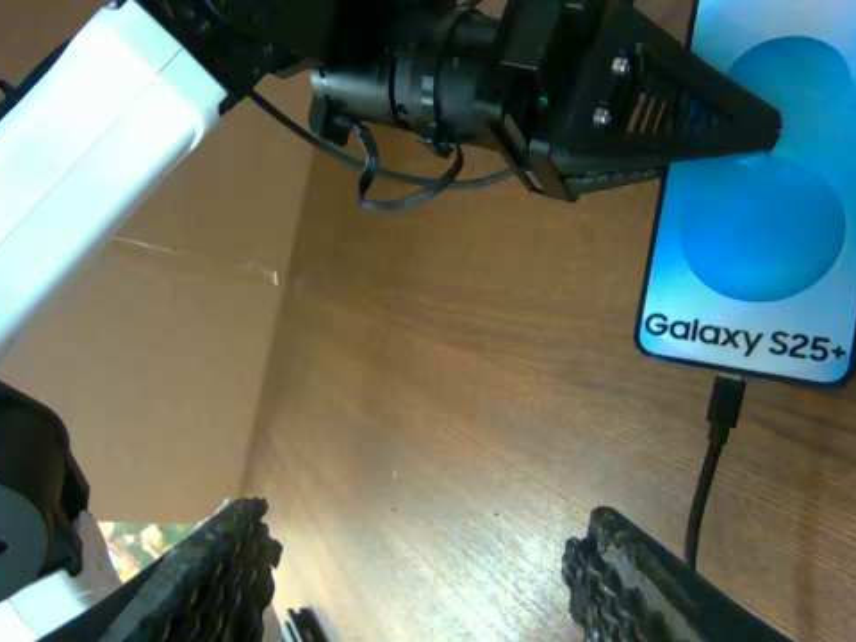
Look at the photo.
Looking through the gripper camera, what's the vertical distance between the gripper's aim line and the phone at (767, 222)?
up by 1.5 cm
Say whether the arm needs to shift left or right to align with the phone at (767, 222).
right
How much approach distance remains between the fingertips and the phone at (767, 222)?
about 14.2 cm
